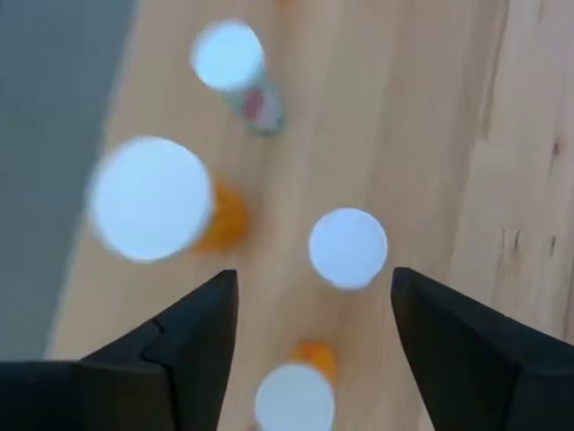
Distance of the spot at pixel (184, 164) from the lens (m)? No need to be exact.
0.13m.
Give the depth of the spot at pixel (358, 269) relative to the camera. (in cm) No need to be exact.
14cm.
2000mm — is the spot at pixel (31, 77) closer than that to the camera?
Yes.
